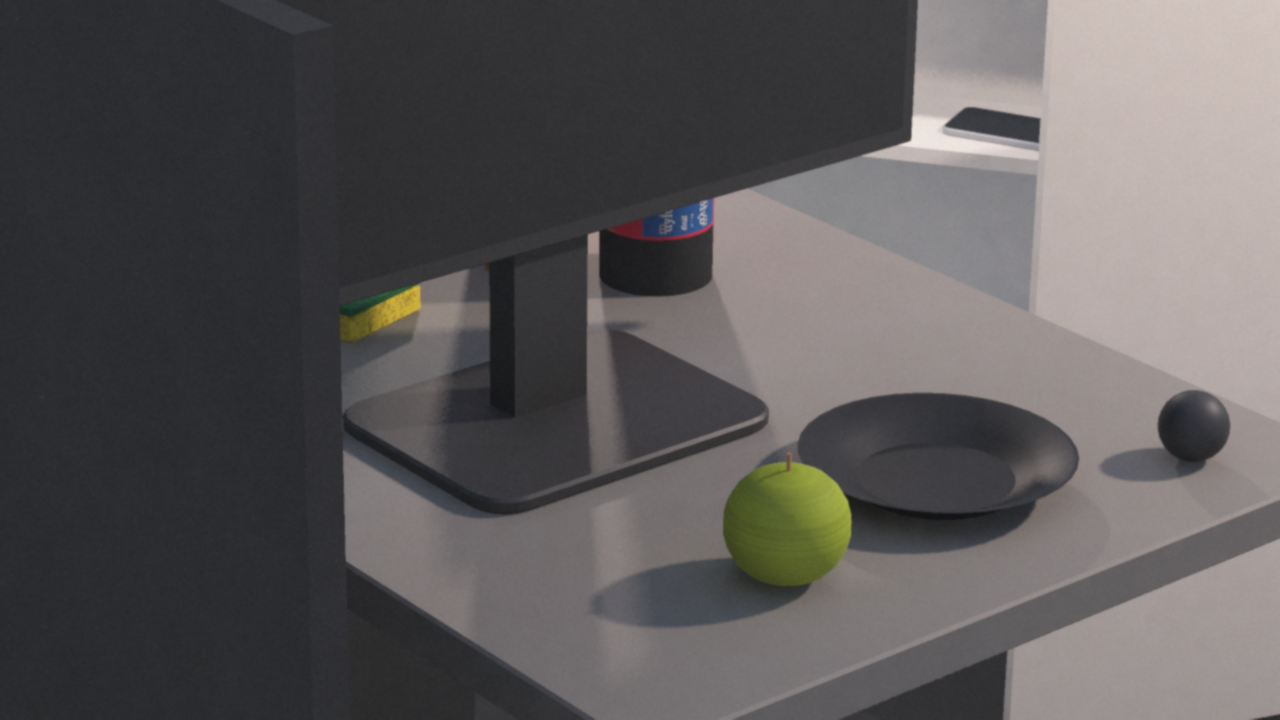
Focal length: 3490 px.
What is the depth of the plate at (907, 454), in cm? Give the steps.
Actual size ≈ 16.2 cm
Opposite edges: (798, 451), (1078, 461)
Size in pixels = √((1078 - 798)² + (461 - 451)²) = 280 px
Distance = focal length · actual size / size in pixels = 3490 · 16.2 / 280 = 201.9 cm
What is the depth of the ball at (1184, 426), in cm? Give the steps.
Actual size ≈ 4.2 cm
Opposite edges: (1157, 426), (1229, 426)
Size in pixels = 1229 - 1157 = 72 px
Distance = focal length · actual size / size in pixels = 3490 · 4.2 / 72 = 203.6 cm
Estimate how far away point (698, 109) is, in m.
2.10
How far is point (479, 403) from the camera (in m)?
2.11
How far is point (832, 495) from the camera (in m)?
1.90
